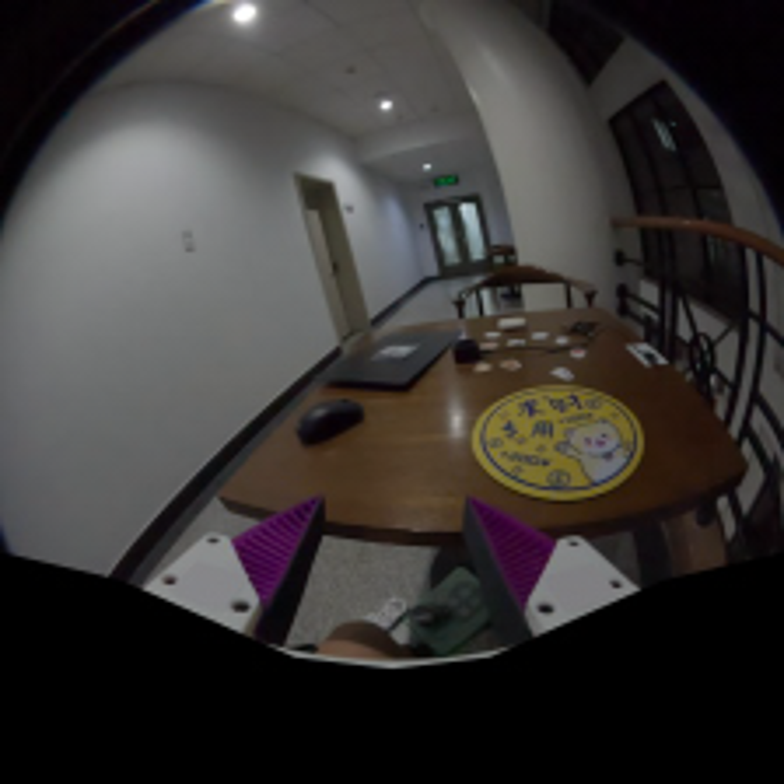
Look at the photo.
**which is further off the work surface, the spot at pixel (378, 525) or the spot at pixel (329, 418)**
It's the spot at pixel (329, 418).

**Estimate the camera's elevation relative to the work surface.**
The camera is at 23.2cm.

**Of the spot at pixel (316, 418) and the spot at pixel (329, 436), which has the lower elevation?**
It's the spot at pixel (329, 436).

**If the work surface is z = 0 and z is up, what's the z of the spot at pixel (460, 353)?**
It's 1.6cm up.

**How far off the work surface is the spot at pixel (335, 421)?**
It's 1.8cm up.

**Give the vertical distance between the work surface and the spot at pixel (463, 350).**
Its height is 2.1cm.

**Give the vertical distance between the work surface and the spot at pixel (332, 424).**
Its height is 1.5cm.

